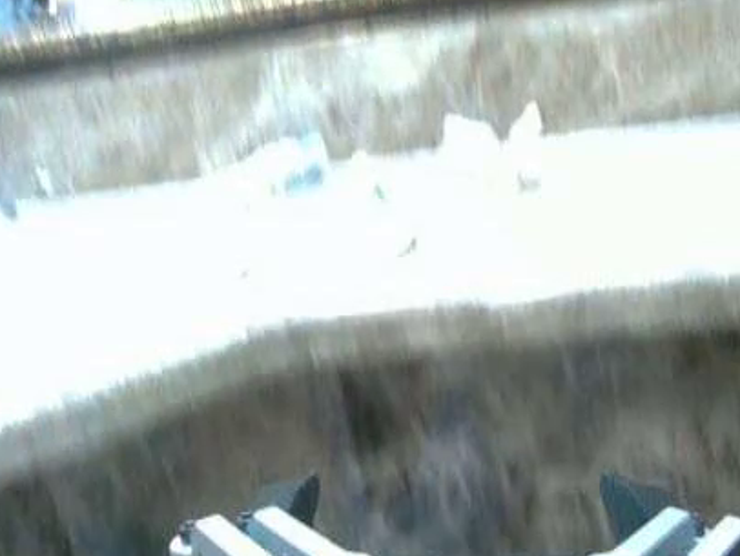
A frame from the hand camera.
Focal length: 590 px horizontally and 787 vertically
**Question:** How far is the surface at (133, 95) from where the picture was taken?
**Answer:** Approx. 747 mm

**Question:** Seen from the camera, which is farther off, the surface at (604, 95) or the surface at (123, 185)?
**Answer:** The surface at (123, 185)

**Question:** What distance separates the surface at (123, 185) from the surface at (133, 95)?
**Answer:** Approx. 86 mm

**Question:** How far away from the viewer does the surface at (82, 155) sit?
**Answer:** Approx. 776 mm

